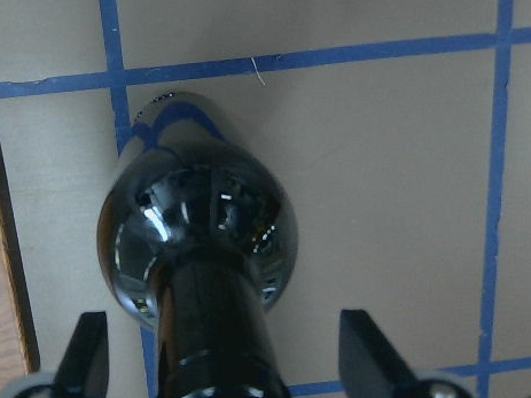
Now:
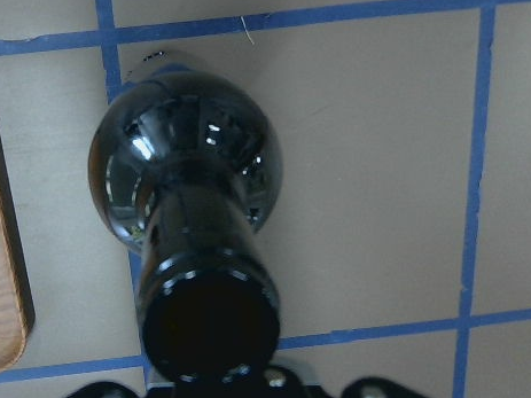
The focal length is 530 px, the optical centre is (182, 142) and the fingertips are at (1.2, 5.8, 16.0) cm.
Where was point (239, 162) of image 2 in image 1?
[252, 238]
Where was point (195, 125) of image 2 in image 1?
[207, 200]
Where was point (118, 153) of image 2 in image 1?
[129, 221]
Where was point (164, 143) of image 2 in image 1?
[178, 225]
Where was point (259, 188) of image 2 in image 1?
[275, 256]
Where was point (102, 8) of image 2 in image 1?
[111, 50]
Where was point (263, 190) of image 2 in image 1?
[278, 259]
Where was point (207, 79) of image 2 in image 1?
[218, 146]
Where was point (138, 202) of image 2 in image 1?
[150, 281]
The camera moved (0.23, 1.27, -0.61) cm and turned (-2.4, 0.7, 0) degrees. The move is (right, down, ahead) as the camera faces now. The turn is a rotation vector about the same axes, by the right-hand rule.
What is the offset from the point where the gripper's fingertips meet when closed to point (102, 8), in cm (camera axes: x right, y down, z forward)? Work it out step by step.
Same point in image 1: (111, 50)
Lens distortion: small
Without the rotation = (111, 50) rotated by (2.4, -0.7, 0) degrees = (104, 27)
Disparity in y = 27 - 8 = 19 px
Pixels from centre = 27 - 142 = -115 px
Depth = (focal length * move down - pixels from centre * move ahead) / disparity = (530 * 1.27 - (-115) * (-0.61)) / 19 = (673.1 - 70.15) / 19 = 602.95 / 19 = 31.7 cm
Right of the camera = (x - centre x) * depth / focal length = (102 - 182) * 31.7 / 530 = -4.8 cm
Down from the camera = (y - centre y) * depth / focal length = (8 - 142) * 31.7 / 530 = -8.0 cm
From the fingertips = (right, down, depth) - fingertips = (-4.8, -8.0, 31.7) - (1.2, 5.8, 16.0) = (-6.0, -13.8, 15.7) cm
Is that point where the fingertips would close? no
